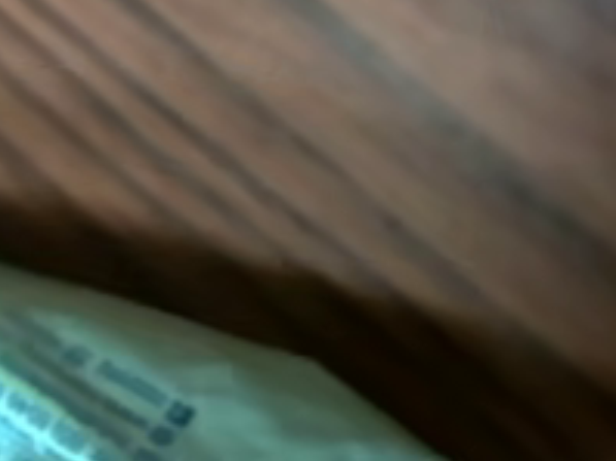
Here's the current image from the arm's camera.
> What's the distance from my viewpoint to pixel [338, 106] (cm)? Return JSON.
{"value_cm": 8.7}
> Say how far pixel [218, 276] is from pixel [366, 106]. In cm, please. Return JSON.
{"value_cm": 2.2}
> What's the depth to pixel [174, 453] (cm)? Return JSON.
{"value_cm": 8.1}
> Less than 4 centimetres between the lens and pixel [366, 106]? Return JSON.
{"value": false}
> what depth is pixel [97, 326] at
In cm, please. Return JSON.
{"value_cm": 8.9}
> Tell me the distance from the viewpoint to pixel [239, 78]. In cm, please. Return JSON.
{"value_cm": 8.9}
